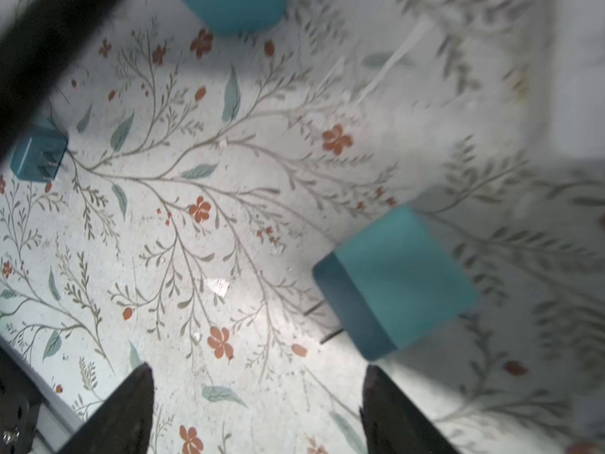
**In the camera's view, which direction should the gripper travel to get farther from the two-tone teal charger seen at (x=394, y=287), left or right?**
Left

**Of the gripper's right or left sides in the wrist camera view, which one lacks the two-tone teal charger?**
Left

